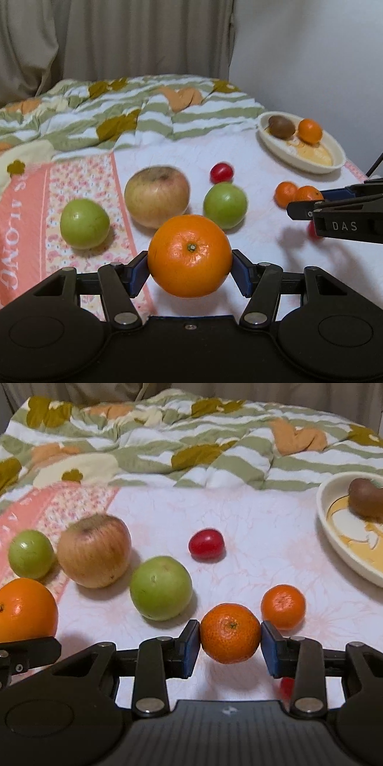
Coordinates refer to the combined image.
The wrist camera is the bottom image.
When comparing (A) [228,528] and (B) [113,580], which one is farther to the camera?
(A) [228,528]

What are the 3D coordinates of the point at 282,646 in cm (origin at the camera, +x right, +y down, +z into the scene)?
(3.6, 2.9, 10.1)

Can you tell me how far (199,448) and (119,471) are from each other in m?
0.238

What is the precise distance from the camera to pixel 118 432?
86.0cm

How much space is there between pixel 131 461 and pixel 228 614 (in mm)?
722

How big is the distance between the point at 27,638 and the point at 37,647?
0.034ft

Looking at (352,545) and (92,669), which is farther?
(352,545)

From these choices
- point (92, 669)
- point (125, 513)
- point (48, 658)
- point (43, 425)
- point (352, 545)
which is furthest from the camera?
point (43, 425)

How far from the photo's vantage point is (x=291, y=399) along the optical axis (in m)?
1.117

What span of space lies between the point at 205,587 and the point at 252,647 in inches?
5.08

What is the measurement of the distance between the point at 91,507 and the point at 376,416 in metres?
1.387

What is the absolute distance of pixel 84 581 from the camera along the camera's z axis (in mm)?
233

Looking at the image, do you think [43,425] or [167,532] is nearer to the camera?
[167,532]

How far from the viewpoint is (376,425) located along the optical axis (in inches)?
38.53

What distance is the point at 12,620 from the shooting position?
13.7 centimetres

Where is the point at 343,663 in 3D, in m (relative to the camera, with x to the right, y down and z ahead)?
(0.055, 0.034, 0.085)

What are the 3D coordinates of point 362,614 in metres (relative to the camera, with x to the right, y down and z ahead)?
(0.157, 0.040, 0.214)

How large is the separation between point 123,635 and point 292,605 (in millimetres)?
143

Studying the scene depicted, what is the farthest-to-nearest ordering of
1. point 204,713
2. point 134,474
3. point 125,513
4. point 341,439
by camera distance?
point 341,439 → point 134,474 → point 125,513 → point 204,713

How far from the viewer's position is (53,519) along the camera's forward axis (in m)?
0.339

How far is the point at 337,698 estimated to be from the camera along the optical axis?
0.544 ft

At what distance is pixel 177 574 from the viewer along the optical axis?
0.693ft

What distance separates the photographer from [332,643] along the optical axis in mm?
203
